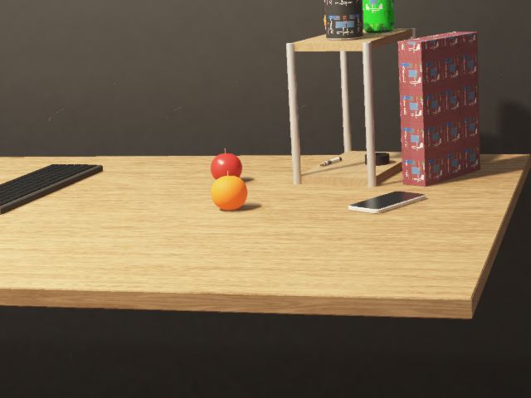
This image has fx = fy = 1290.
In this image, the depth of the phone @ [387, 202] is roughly 2.36 m.
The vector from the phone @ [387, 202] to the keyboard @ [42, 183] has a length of 0.76 m.
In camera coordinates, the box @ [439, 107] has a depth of 2.52 m.
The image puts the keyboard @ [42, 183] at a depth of 2.68 m.
